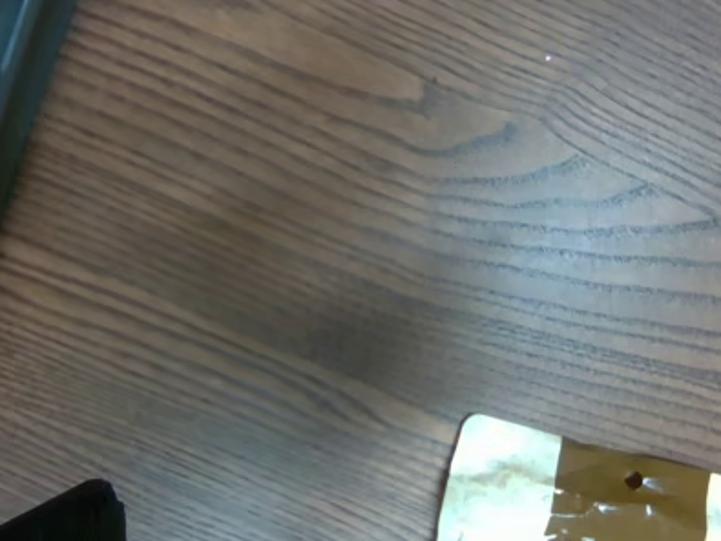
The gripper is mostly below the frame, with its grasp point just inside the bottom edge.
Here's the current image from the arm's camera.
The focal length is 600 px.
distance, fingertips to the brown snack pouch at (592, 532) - 0.197 m
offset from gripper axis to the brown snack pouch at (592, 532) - 0.075 m right, 0.135 m down
